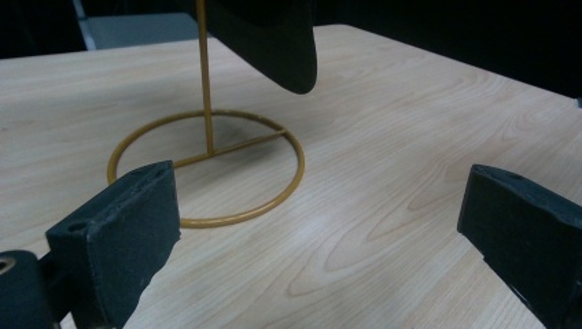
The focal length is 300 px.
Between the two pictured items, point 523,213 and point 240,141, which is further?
point 240,141

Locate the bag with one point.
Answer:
(275, 41)

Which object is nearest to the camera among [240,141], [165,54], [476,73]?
[240,141]

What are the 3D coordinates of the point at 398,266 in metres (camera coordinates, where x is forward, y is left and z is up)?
(0.185, -0.067, -0.064)

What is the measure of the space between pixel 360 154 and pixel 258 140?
0.10 m

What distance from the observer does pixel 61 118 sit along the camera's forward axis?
290 mm

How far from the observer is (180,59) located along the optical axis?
44.9cm

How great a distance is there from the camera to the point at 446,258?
0.19 metres

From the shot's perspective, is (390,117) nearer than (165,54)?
Yes

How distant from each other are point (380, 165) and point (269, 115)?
0.13 m

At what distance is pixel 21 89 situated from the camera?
33.2 centimetres

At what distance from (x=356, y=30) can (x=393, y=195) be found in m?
0.57

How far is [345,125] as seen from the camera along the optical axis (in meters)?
0.32

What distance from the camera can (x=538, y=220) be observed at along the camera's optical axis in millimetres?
66

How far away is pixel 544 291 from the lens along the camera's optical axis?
0.07 metres

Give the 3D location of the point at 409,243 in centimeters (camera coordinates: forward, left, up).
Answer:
(20.0, -8.0, -5.3)

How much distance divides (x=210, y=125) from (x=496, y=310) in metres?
0.22

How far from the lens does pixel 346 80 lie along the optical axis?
0.43 meters
